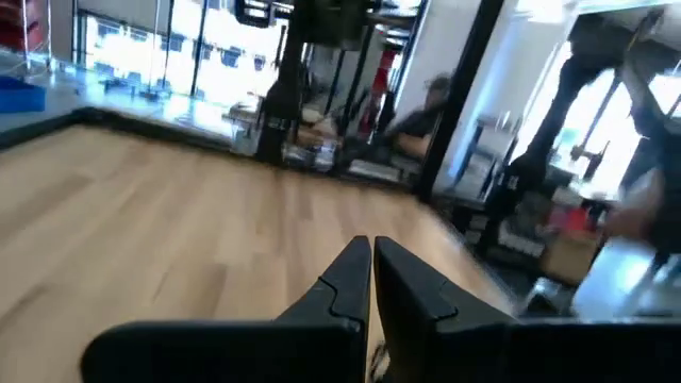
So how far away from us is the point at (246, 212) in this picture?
53.2 centimeters.
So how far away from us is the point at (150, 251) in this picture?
38.5 centimeters.
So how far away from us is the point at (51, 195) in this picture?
42.8 centimeters.
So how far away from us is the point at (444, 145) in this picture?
78.5 centimeters.
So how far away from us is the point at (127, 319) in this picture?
29.6 centimeters.
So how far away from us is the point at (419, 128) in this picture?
81.4 centimeters.
